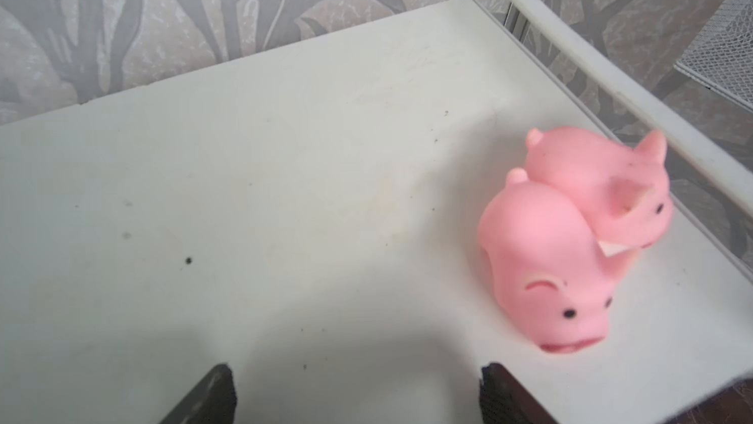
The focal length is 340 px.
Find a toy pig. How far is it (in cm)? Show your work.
Location: (556, 277)
Edge pixels: (510, 317), (584, 218)
Apparent size = sqrt((584 - 510)^2 + (317 - 218)^2) = 124 px
True size: about 3.4 cm
Depth = focal length * true size / apparent size = 340 * 3.4 / 124 = 9.3 cm
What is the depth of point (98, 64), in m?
0.333
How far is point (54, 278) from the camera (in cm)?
12.2
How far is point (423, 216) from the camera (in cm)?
12.9
